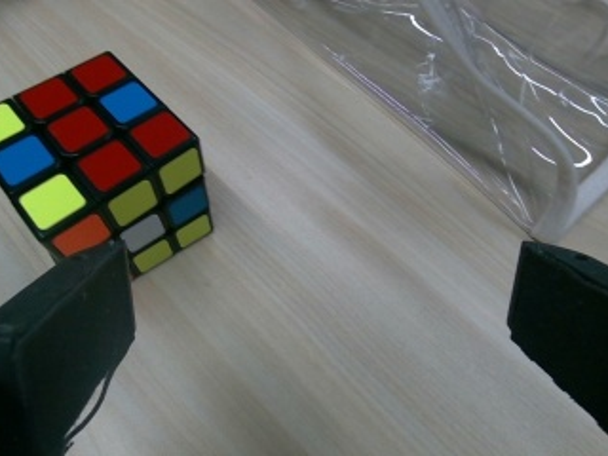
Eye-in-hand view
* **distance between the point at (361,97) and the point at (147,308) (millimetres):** 152
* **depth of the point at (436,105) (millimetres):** 224
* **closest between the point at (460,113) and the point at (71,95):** point at (71,95)
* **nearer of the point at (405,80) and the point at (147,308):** point at (147,308)
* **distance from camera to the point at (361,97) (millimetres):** 224
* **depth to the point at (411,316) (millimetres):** 168
